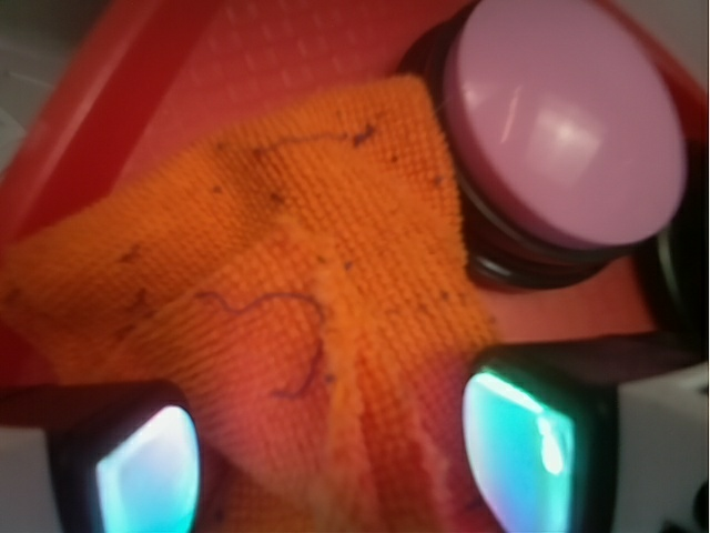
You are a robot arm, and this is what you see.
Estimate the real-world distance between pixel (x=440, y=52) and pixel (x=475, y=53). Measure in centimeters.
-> 0.9 cm
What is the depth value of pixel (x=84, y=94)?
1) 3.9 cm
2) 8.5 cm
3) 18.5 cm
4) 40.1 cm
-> 2
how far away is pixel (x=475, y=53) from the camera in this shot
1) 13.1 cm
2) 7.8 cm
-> 2
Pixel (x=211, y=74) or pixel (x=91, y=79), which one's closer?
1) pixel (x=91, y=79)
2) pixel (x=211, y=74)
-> 1
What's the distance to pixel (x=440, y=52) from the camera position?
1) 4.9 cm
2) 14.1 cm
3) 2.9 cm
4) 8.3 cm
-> 4
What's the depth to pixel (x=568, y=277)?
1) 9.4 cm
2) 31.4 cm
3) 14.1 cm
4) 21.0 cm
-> 1
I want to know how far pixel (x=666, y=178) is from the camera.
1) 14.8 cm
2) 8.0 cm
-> 2
